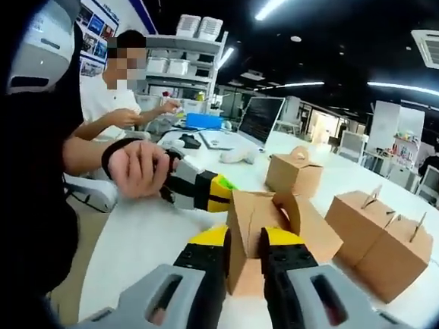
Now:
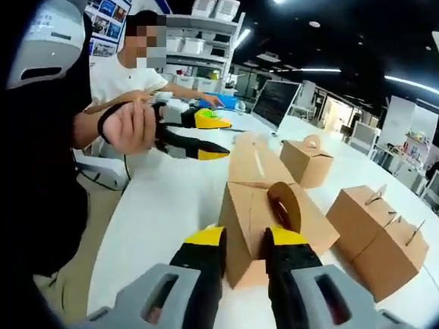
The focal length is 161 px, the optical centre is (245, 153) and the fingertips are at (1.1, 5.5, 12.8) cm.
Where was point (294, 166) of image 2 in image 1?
[283, 179]
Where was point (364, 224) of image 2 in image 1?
[363, 228]
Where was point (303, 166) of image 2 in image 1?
[292, 178]
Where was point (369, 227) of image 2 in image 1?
[368, 231]
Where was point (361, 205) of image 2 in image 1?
[357, 209]
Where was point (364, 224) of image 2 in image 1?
[362, 228]
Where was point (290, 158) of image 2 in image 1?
[279, 171]
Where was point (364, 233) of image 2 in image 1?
[363, 238]
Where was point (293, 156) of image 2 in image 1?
[282, 169]
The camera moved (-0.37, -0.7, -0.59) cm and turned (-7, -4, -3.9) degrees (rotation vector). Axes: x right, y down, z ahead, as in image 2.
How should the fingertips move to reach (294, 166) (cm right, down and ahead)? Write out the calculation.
Match in image 1: (283, 179)
Lens distortion: small
Without the rotation = (283, 179) rotated by (7, 4, 3.9) degrees = (293, 162)
Disparity in y = 162 - 166 = -4 px, too small to triangulate
Estimated depth ≈ 35.5 cm
Right of the camera ≈ 11.2 cm
Down from the camera ≈ 2.9 cm
From the fingertips = (right, down, depth) - fingertips = (11.2, 2.9, 35.5) - (1.1, 5.5, 12.8) = (10.1, -2.6, 22.7) cm
Between the fingers? no
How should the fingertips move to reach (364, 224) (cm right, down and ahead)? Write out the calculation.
Match in image 1: (363, 228)
Lens distortion: too large to triangulate
Estimated depth ≈ 16.3 cm
Right of the camera ≈ 16.8 cm
Down from the camera ≈ 10.1 cm
From the fingertips = (right, down, depth) - fingertips = (16.8, 10.1, 16.3) - (1.1, 5.5, 12.8) = (15.7, 4.6, 3.5) cm
Between the fingers? no
